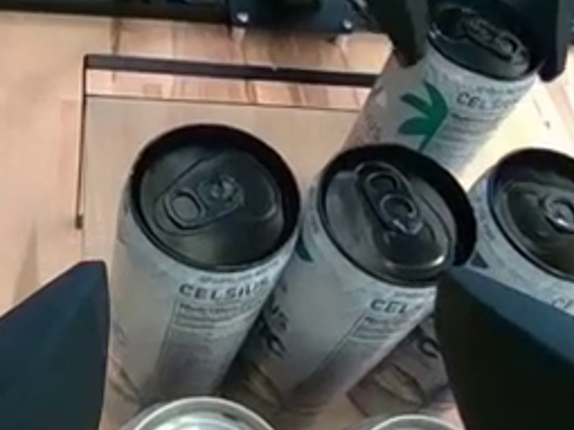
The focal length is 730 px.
what is distance of the can at pixel column 455, row 100 to the camera
I need it in cm. Number only.
29.9

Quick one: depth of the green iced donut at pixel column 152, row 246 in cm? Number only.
Green iced donut not visible

